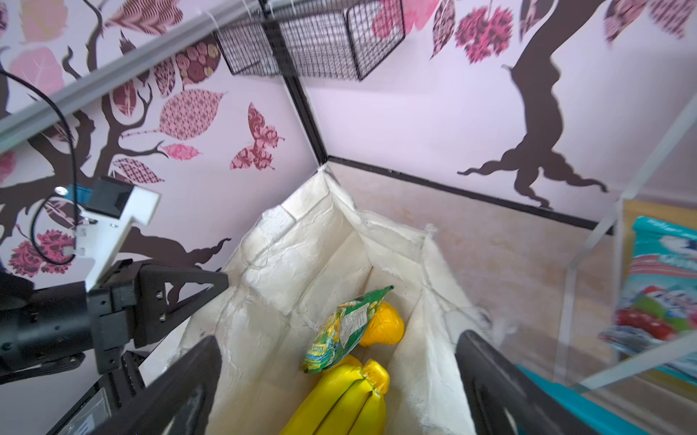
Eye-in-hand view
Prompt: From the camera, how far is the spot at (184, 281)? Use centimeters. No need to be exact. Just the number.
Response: 25

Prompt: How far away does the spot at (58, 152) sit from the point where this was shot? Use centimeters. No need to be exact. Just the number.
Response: 42

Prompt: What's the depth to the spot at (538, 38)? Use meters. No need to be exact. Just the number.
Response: 0.37

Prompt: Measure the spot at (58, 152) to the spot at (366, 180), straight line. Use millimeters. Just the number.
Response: 636

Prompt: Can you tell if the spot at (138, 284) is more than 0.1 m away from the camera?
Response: yes

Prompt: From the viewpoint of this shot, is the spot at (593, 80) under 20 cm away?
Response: no

